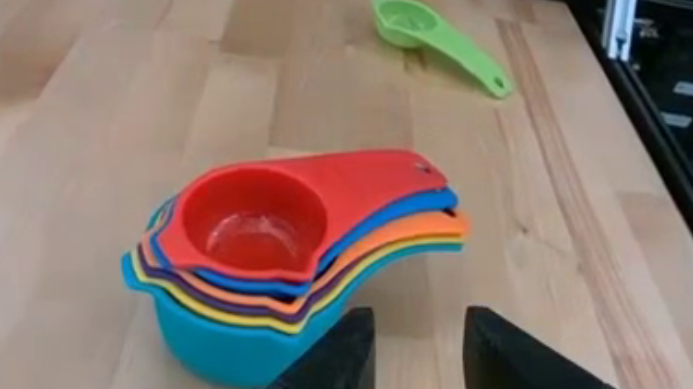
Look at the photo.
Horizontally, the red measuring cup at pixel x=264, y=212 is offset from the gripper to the left.
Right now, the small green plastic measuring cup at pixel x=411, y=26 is 0.414 meters from the gripper tips.
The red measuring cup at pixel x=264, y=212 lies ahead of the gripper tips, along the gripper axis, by 0.148 meters.
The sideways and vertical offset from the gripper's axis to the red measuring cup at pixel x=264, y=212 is 0.052 meters left and 0.027 meters down.
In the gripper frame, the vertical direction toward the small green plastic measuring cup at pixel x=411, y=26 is up.
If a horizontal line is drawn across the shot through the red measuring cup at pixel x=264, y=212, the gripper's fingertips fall below it.
